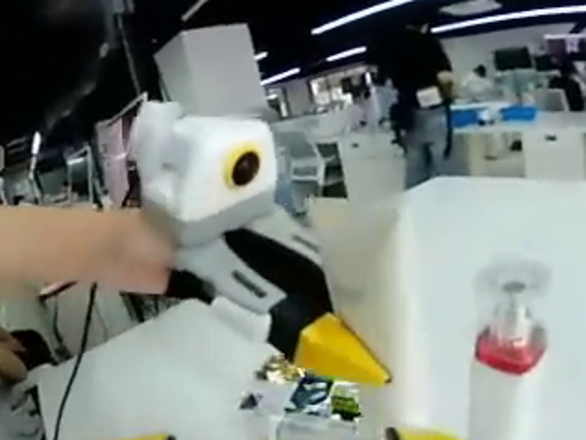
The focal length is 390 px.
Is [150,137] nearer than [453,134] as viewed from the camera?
Yes

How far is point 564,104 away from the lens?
2.908m

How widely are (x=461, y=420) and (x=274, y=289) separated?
8.38 inches

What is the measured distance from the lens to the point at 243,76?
4770mm

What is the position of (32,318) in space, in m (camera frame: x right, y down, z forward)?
(-1.330, 0.470, 1.608)

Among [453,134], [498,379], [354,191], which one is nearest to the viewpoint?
[498,379]

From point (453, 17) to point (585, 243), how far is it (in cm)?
576.6

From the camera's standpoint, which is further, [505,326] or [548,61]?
[548,61]

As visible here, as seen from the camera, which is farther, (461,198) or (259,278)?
(461,198)

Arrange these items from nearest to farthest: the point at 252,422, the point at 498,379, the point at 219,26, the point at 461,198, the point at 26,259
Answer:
the point at 498,379 → the point at 26,259 → the point at 252,422 → the point at 461,198 → the point at 219,26

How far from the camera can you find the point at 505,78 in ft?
15.093

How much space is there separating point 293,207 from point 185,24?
2919mm

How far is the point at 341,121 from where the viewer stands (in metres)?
3.285

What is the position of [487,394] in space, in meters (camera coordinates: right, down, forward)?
(0.109, 0.094, 0.180)

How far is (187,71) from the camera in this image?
4425 mm

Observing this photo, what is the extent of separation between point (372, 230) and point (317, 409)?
240 millimetres

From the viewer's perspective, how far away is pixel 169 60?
4.604m

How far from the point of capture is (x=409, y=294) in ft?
0.546

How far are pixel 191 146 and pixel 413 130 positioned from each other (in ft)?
7.650

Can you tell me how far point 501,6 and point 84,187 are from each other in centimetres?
579.3

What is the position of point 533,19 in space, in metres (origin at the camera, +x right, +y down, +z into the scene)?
(3.425, -2.988, 4.246)

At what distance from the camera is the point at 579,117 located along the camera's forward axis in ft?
7.066

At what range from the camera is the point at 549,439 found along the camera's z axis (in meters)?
0.218
